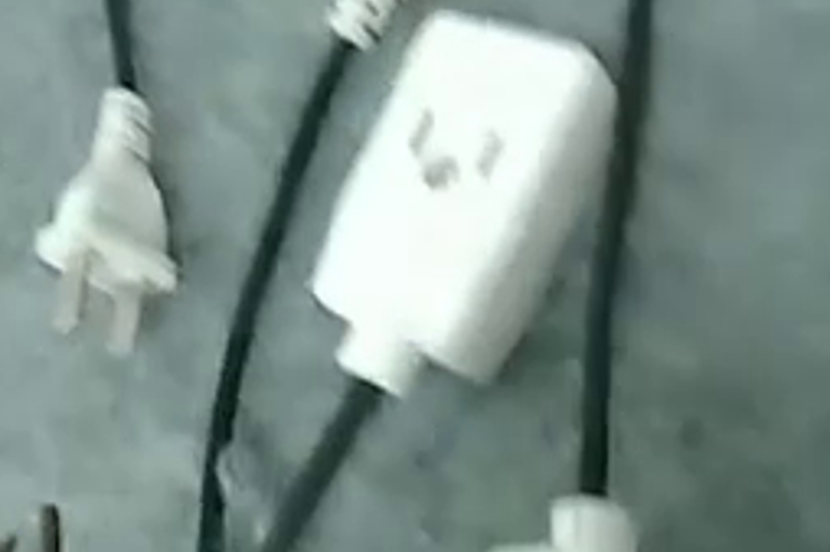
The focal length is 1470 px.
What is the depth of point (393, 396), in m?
0.24
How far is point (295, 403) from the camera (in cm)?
24.6
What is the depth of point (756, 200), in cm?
21.5
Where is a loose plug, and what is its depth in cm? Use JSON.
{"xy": [106, 213], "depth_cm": 26.3}
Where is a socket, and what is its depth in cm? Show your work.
Position in the image: (462, 197)
Opposite edges: (399, 341), (544, 38)
Span in pixels = √((544 - 399)² + (341 - 38)²) = 336 px
Real span ≈ 5.0 cm
Depth = focal length × real span / span in pixels = 1470 × 5.0 / 336 = 21.9 cm
